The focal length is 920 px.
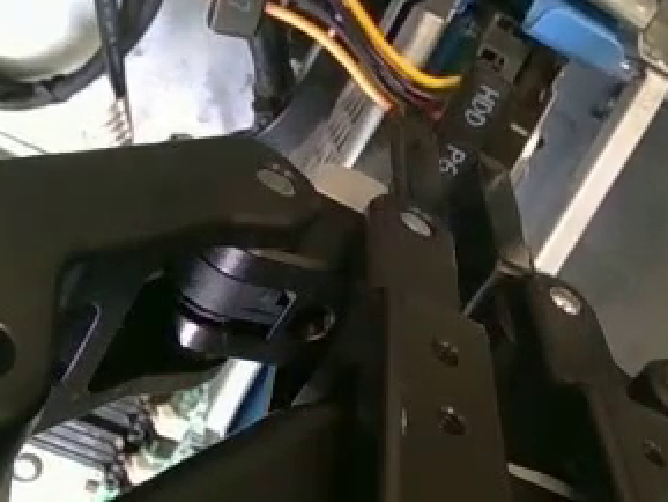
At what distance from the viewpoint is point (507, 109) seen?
0.157m

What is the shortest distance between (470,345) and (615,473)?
0.063ft

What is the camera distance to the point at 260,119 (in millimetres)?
211

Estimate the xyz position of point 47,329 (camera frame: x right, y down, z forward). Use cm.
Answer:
(-2.3, 0.6, 7.6)

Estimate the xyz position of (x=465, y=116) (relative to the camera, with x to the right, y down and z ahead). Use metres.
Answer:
(0.023, -0.023, 0.156)

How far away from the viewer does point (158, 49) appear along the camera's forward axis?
29.7 cm

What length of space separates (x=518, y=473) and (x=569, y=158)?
8.8cm

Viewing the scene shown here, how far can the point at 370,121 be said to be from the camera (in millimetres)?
169

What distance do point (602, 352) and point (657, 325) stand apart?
0.118 meters

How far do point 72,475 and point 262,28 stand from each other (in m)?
0.199

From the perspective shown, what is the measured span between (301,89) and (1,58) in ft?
0.441

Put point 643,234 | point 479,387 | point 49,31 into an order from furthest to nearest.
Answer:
point 49,31 → point 643,234 → point 479,387

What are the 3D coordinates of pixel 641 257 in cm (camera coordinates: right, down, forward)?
(8.4, 0.2, 24.5)

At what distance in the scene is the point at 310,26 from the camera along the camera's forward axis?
0.505 ft

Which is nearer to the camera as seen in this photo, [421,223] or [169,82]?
[421,223]

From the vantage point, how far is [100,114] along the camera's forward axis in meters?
0.302

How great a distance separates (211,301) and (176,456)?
0.778 feet

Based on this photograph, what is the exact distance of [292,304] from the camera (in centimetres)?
11.2

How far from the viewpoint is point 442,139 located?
0.156 metres

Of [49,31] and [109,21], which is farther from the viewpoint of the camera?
[49,31]

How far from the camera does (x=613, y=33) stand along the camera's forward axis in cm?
14.5

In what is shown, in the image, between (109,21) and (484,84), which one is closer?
(484,84)

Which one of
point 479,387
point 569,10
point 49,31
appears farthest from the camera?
point 49,31
